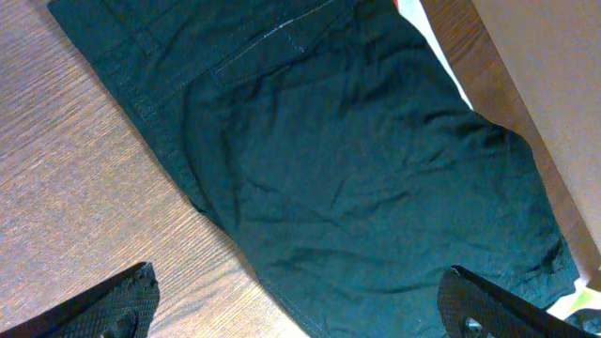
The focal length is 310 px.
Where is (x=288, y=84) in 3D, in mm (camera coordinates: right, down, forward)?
(-8, -70, 258)

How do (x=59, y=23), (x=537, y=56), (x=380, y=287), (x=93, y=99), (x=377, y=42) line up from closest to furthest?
(x=59, y=23) < (x=93, y=99) < (x=377, y=42) < (x=380, y=287) < (x=537, y=56)

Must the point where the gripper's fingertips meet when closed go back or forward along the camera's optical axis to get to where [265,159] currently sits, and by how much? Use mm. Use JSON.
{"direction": "forward", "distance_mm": 161}

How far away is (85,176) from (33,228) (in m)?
0.052

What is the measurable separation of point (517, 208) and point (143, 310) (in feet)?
1.296

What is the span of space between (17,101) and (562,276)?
60.1cm

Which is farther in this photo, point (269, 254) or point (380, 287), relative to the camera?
point (380, 287)

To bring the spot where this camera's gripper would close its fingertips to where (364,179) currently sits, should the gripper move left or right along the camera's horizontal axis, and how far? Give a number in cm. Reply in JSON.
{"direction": "right", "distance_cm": 6.3}

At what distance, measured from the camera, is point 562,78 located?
0.330m

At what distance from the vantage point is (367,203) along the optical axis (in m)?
0.290

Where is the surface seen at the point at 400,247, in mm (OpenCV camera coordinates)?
(104, 81, 309)

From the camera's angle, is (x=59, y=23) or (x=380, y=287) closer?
(x=59, y=23)

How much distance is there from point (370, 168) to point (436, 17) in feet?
0.621

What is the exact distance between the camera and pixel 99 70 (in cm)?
22.1

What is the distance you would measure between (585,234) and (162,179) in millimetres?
553

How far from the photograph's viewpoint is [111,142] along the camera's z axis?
0.778 ft

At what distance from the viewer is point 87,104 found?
23.1 centimetres

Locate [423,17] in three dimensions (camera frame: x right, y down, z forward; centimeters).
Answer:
(12.6, -15.1, 30.4)

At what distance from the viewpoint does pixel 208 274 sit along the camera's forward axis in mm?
266

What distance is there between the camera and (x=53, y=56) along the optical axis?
222mm

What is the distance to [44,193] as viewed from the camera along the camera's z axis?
225 millimetres

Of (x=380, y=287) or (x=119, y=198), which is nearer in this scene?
(x=119, y=198)

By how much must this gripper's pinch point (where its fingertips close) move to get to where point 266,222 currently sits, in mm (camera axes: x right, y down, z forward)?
(-27, 11, 166)

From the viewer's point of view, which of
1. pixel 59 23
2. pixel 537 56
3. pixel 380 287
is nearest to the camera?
pixel 59 23

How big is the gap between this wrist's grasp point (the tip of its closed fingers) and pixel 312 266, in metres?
0.193

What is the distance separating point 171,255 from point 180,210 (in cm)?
3.9

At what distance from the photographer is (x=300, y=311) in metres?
0.280
